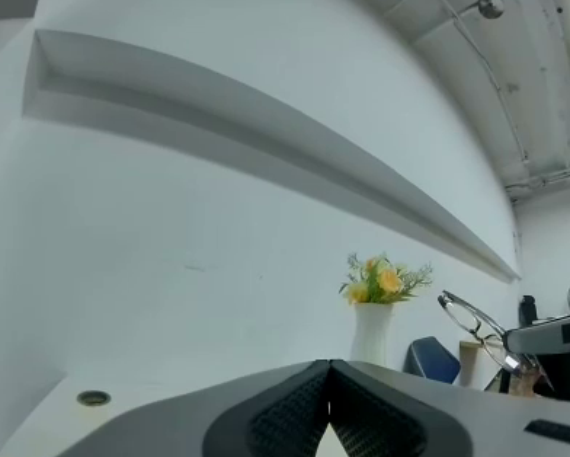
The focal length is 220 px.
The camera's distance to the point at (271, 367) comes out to 548mm.
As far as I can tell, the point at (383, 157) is 742mm from the camera.
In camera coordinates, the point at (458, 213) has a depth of 1062mm.
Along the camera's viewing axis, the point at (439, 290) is 1079mm out.
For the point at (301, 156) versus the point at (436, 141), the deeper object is the point at (436, 141).
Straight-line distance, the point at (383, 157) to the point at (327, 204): 272mm.
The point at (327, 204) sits 780mm from the camera.
